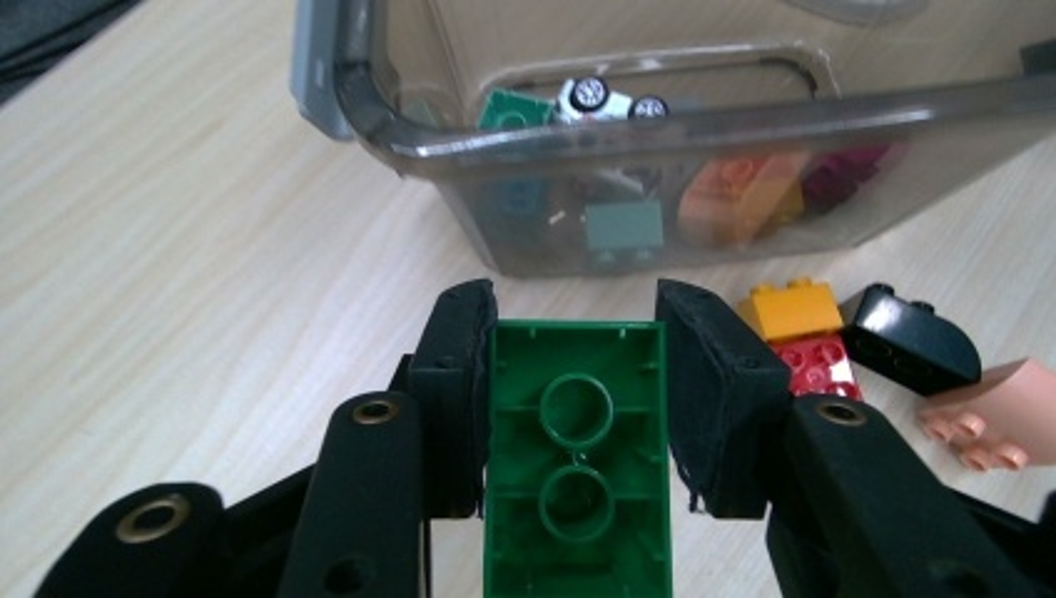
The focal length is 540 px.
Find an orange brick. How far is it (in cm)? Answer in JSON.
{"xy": [785, 307], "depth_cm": 21.6}
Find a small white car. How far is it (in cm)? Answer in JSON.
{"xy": [603, 98], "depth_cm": 23.2}
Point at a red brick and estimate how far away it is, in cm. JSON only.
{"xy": [815, 367], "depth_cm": 21.7}
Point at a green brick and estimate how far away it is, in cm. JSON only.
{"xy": [576, 449], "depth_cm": 8.4}
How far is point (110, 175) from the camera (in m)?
0.295
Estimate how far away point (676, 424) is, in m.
0.093
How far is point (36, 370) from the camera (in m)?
0.259
